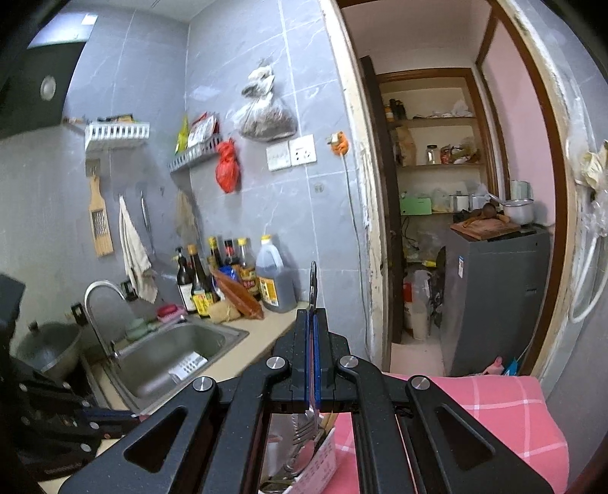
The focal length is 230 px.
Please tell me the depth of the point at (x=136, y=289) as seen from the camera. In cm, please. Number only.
66.8
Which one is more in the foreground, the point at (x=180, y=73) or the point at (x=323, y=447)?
point at (x=323, y=447)
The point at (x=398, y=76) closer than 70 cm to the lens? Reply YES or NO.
NO.
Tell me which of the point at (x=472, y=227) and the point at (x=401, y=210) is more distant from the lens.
point at (x=401, y=210)
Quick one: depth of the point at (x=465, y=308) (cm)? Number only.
88.6
